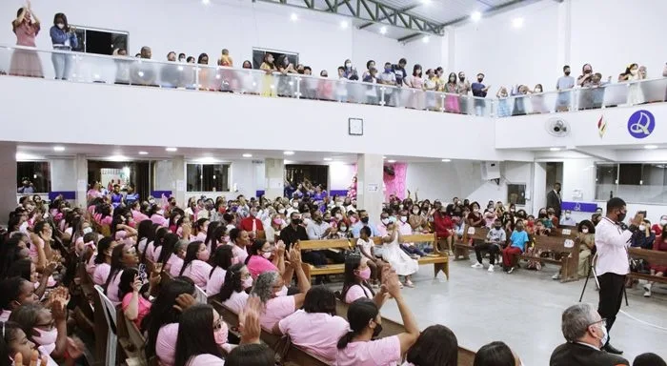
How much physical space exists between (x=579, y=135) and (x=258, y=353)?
1370cm

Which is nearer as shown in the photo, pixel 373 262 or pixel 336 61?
pixel 373 262

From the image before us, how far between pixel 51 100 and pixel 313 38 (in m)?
11.5

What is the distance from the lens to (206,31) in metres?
17.9

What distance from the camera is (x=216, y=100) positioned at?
39.2 ft

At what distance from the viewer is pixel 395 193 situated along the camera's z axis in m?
23.6

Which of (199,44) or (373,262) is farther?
(199,44)

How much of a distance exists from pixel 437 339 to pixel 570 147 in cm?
1310

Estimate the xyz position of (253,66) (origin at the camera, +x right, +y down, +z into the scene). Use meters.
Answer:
(-2.94, -4.31, 18.83)

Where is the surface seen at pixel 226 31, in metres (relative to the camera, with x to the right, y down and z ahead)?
(-3.83, -5.40, 18.20)

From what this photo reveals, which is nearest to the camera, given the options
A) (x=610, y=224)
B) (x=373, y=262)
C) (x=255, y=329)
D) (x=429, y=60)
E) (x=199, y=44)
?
(x=255, y=329)

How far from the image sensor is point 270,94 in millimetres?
12633

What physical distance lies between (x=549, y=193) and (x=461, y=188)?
3826 millimetres

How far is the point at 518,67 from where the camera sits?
18703 millimetres

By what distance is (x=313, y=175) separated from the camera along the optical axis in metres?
24.1

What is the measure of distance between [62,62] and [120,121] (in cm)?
157

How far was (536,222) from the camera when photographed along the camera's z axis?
12.3 meters

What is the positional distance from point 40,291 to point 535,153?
50.4 ft

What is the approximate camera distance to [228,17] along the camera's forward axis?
59.9 ft

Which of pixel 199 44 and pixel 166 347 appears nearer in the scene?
pixel 166 347

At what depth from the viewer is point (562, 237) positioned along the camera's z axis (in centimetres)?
1103

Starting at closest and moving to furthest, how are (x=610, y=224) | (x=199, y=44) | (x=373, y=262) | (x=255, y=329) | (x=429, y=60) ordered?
(x=255, y=329), (x=610, y=224), (x=373, y=262), (x=199, y=44), (x=429, y=60)

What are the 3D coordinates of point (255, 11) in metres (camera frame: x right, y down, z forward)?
(-2.85, -6.28, 18.70)
